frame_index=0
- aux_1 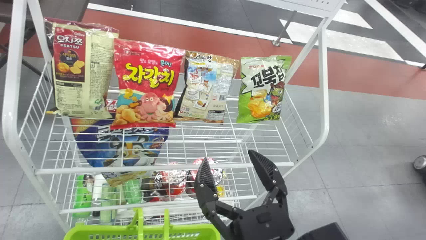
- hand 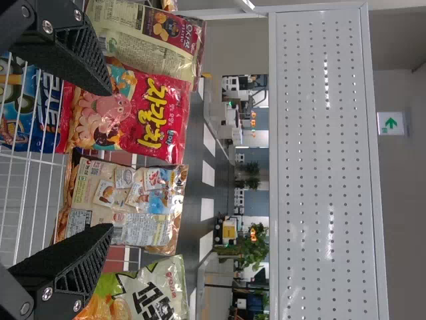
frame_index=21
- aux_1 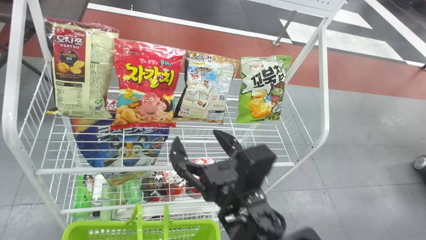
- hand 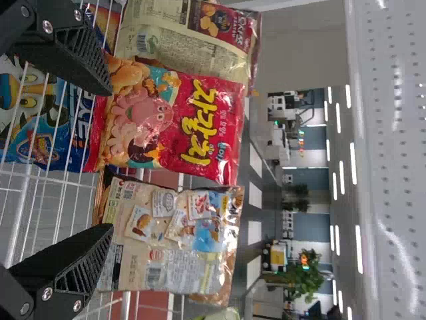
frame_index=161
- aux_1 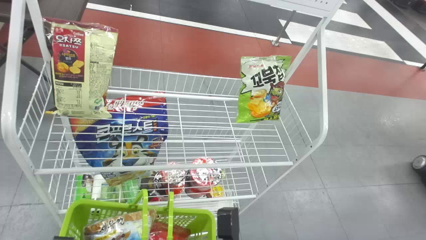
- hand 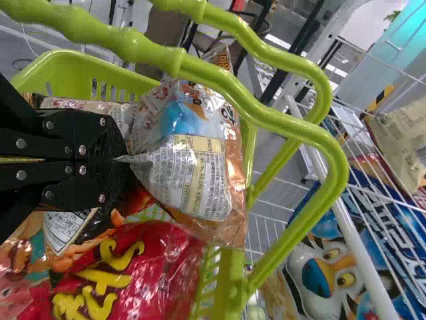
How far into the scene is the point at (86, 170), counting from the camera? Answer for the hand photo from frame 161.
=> ~0.132 m
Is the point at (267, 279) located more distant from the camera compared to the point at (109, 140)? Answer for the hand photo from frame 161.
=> yes
